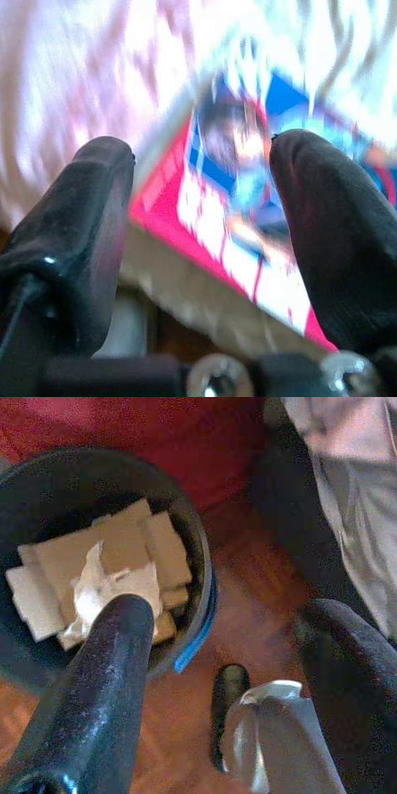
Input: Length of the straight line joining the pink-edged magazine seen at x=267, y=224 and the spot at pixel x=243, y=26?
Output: 143mm
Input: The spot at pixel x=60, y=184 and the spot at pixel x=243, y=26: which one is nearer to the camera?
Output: the spot at pixel x=60, y=184
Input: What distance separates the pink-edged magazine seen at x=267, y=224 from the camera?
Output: 233mm
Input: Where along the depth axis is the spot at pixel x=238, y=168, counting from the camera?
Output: 229mm
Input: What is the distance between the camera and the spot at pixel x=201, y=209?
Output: 232mm
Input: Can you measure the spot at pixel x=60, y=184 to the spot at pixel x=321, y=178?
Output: 54mm
